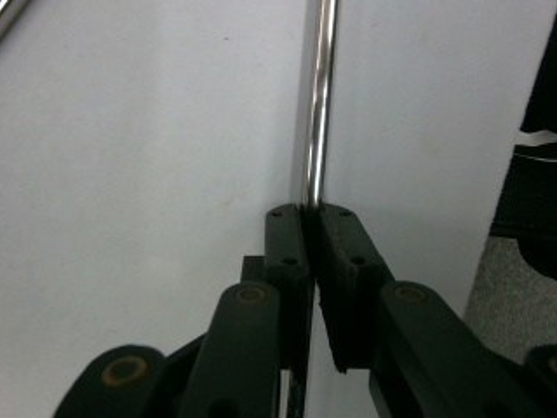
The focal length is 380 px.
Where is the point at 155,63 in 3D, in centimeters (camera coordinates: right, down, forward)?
(-3.1, -3.7, 9.5)

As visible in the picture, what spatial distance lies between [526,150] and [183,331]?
0.237m

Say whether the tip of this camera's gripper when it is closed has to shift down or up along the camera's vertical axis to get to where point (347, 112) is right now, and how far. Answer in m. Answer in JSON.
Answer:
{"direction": "up", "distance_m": 0.033}

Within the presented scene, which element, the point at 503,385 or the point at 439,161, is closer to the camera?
the point at 503,385

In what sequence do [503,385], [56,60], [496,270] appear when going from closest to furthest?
[503,385]
[56,60]
[496,270]

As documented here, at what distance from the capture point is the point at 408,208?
0.358ft

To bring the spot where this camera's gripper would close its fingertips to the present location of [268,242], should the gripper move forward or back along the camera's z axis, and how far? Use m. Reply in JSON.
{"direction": "back", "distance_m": 0.034}

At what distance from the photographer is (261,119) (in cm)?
10.0

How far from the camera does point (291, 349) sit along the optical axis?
79mm

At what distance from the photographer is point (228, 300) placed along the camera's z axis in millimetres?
66

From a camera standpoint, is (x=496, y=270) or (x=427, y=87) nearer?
(x=427, y=87)

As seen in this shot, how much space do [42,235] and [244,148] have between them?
0.062m

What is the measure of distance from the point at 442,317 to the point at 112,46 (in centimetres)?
9.6

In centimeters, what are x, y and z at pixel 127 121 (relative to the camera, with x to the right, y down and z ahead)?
(-3.9, -2.3, 9.9)

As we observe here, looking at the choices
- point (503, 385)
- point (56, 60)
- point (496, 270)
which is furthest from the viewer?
point (496, 270)

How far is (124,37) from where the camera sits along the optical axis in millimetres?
93

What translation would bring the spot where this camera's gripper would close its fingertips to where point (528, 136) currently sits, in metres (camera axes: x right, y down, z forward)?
(0.146, -0.052, 0.120)

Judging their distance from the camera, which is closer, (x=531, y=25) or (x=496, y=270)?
(x=531, y=25)

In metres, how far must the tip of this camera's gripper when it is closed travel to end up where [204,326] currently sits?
0.043

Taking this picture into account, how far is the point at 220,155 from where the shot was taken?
10.2cm

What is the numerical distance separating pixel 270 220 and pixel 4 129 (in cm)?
7.4

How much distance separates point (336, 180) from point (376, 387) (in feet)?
0.177

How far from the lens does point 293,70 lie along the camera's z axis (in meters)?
0.098

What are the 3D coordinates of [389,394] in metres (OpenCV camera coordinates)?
(0.020, 0.034, 0.068)

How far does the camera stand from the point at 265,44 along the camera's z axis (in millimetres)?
96

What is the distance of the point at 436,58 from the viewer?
99 millimetres

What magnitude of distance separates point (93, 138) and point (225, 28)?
0.147 feet
